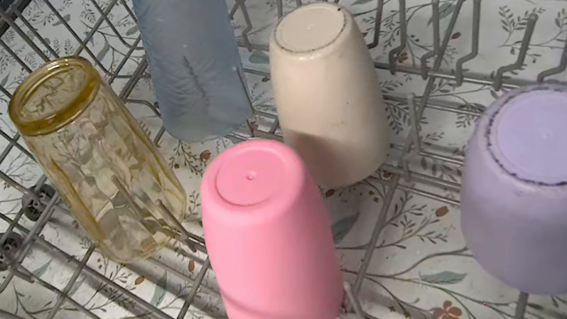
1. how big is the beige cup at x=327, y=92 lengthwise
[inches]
4.7 in
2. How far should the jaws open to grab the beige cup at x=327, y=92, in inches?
2.6 in
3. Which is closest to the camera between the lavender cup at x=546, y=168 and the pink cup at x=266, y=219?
the lavender cup
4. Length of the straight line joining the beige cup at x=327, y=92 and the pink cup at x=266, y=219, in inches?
3.6 in
